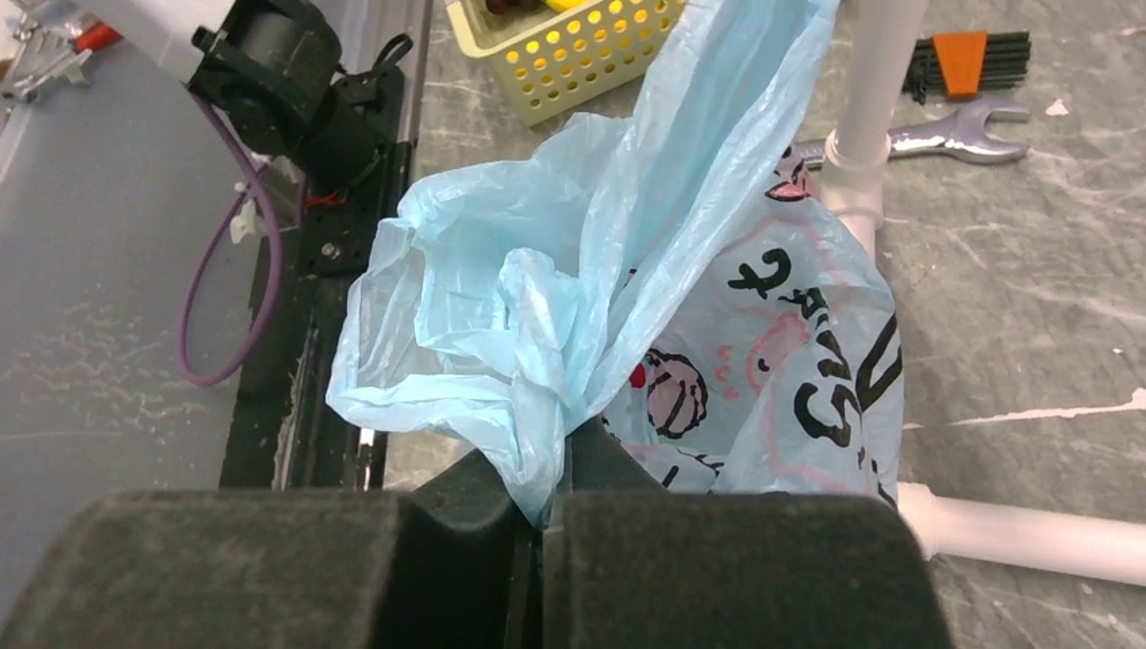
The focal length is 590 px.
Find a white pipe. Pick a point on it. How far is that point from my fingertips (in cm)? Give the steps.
Where the fingertips would meet: pixel (560, 395), depth ≈ 14.9 cm
White pipe: pixel (1068, 544), depth ≈ 24.9 cm
Ahead = object depth - fingertip depth = 24.9 - 14.9 = 10.0 cm
Right of the fingertips ≈ 21.3 cm
Down from the fingertips ≈ 7.7 cm
Total distance = √(ahead² + right² + down²) = √(10.0² + 21.3² + 7.7²) = 24.8 cm
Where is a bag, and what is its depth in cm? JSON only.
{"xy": [622, 253], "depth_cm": 11.0}
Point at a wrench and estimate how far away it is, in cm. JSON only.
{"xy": [953, 135], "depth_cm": 35.0}
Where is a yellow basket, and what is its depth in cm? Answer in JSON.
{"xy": [566, 54], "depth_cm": 39.7}
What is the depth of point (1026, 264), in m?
0.319
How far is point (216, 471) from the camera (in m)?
0.407
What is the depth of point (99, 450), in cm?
44.4
